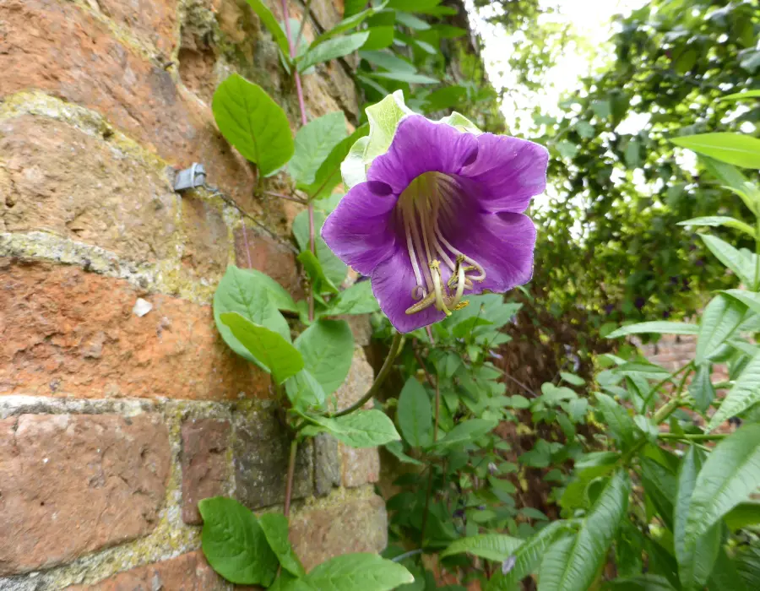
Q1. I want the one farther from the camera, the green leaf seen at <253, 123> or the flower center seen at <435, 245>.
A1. green leaf

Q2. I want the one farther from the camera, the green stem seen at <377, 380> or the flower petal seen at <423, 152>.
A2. green stem

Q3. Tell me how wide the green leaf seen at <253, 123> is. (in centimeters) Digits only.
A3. 2.1

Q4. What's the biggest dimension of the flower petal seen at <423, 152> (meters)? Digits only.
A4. 0.028

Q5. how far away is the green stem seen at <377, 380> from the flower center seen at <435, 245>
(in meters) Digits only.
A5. 0.044

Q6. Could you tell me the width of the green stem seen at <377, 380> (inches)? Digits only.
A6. 0.1

